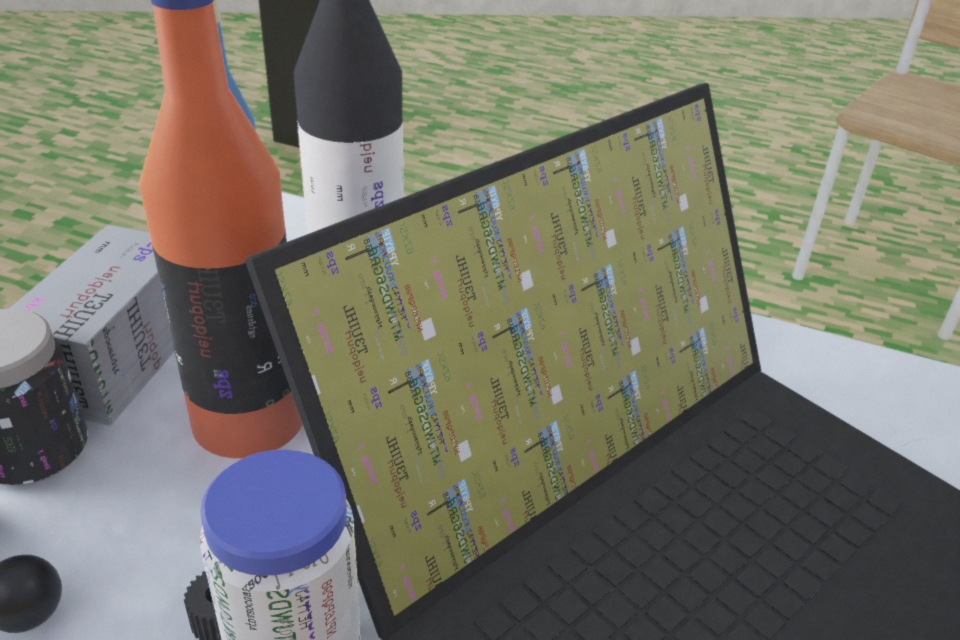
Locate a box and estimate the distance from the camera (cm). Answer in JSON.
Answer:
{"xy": [106, 319], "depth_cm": 57.4}

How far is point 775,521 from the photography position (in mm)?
540

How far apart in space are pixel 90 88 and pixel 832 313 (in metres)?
2.560

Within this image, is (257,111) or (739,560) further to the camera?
(257,111)

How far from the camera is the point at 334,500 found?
388 mm

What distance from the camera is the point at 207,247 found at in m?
0.480

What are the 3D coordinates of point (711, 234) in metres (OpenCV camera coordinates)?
(0.159, -0.059, 0.609)

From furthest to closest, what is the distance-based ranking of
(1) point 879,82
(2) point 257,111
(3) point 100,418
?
(2) point 257,111
(1) point 879,82
(3) point 100,418

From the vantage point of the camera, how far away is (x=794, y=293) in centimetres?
230.2

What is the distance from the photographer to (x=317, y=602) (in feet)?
1.275

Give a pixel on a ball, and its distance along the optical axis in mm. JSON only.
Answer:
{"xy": [27, 592], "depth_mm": 454}

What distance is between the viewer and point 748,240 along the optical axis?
98.50 inches

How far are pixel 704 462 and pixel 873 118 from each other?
1.785m

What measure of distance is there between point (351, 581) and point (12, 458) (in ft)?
0.840

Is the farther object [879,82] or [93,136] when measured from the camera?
[93,136]

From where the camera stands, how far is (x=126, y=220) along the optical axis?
2.442m

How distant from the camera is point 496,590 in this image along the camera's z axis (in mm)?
493

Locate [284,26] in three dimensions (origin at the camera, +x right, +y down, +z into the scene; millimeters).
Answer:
(-573, -861, 2597)

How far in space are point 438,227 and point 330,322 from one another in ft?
0.262
